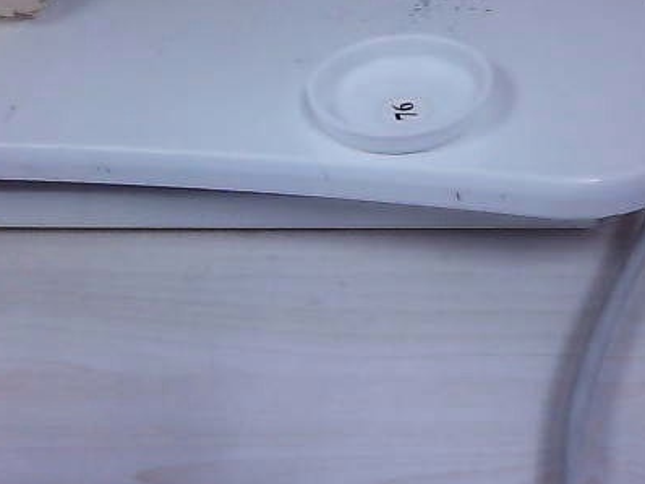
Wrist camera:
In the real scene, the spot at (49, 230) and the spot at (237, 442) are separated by 14.0 centimetres, point to point.
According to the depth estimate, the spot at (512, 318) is 26.6 centimetres from the camera.
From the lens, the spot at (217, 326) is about 27.6 centimetres away.
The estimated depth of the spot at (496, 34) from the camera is 30.2 centimetres.
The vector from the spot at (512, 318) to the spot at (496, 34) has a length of 11.9 centimetres.
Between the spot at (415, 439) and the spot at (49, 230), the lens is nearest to the spot at (415, 439).
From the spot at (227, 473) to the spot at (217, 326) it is 6.0 centimetres.
